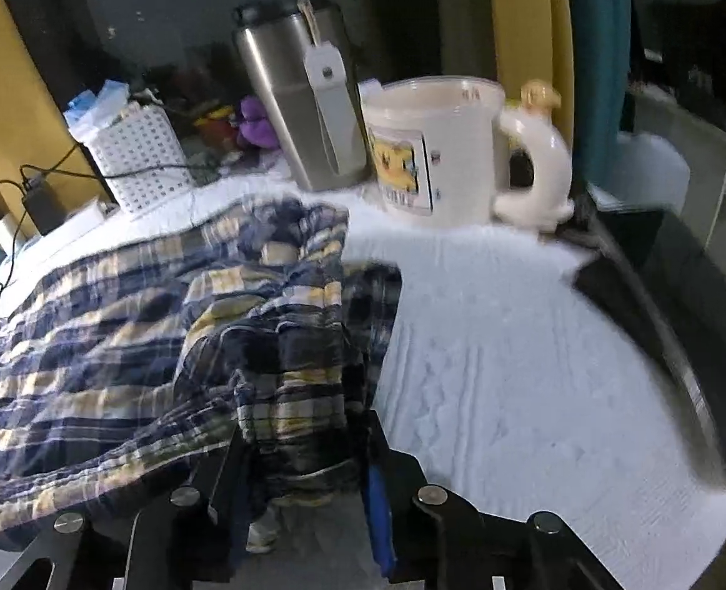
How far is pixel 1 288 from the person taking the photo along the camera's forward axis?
1.177 feet

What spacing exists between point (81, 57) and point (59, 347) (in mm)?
433

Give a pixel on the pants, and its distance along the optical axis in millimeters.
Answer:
(111, 348), 175 millimeters

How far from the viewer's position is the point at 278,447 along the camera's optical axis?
0.102m

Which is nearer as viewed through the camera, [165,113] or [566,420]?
[566,420]

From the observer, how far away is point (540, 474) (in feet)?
0.407

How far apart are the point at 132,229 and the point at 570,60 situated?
0.643 meters

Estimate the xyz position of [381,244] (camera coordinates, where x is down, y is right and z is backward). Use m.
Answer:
(-0.032, 0.012, -0.247)

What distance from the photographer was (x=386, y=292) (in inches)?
8.19

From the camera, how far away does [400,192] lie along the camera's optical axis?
24.6cm

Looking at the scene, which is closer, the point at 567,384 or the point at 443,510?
the point at 443,510

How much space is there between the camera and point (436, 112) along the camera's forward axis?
19.9 cm

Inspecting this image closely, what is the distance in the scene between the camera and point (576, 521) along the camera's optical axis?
107mm

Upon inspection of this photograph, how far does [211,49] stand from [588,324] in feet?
1.821

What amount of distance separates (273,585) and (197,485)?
0.069 metres

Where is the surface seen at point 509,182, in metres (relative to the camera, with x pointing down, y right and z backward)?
(-0.075, 0.099, -0.237)

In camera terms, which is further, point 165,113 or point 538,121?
point 165,113

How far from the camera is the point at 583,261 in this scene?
20.2 cm
